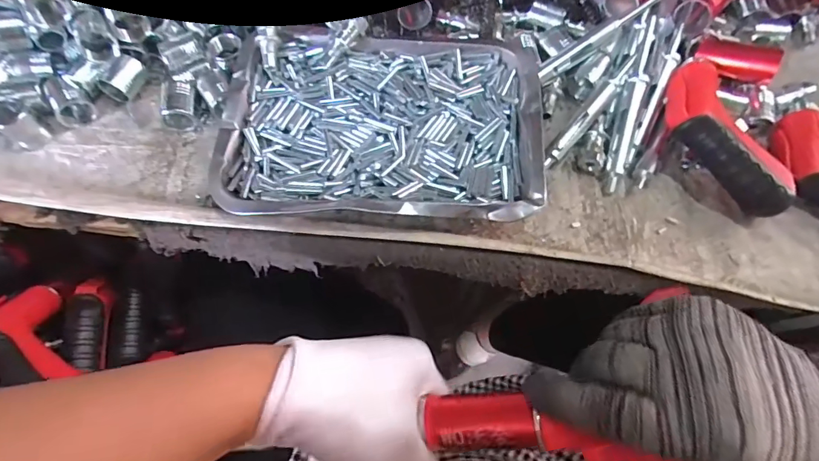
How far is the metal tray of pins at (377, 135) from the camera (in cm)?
35.7
